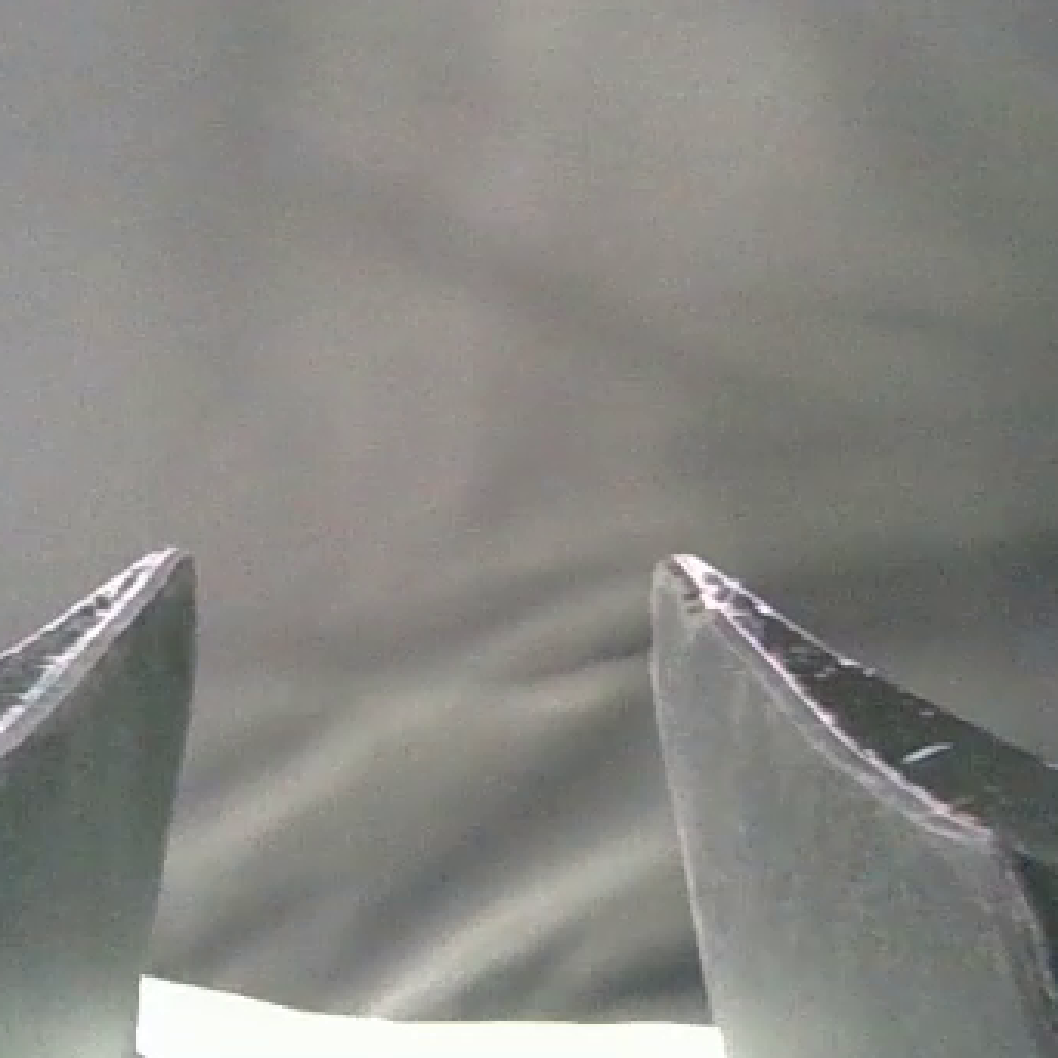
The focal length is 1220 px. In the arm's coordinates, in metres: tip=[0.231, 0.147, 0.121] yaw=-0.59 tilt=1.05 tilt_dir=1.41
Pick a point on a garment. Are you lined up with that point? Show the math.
Garment: at (440, 156)
Where the gripper would land if it went straight down: (733, 529)
Offset right in the image ≈ -0.064 m
Offset up in the image ≈ 0.080 m
Image right, in the arm's axes = (cos(yaw), sin(yaw)) = (cos(-0.59), sin(-0.59)) = (0.831, -0.556)
Image up, in the arm's axes = (-sin(yaw), cos(yaw)) = (0.556, 0.831)
Move = offset right * image right + offset up * image up = -0.064 * (0.831, -0.556) + 0.080 * (0.556, 0.831) = (-0.009, 0.102) m
Goal = tip + move = (0.231, 0.147) + (-0.009, 0.102) = (0.222, 0.249) m
Distance to move = sqrt((-0.009)^2 + 0.102^2) = 0.102 m
Lined up (within 0.02 m)? 0.102 >= 0.02, so no
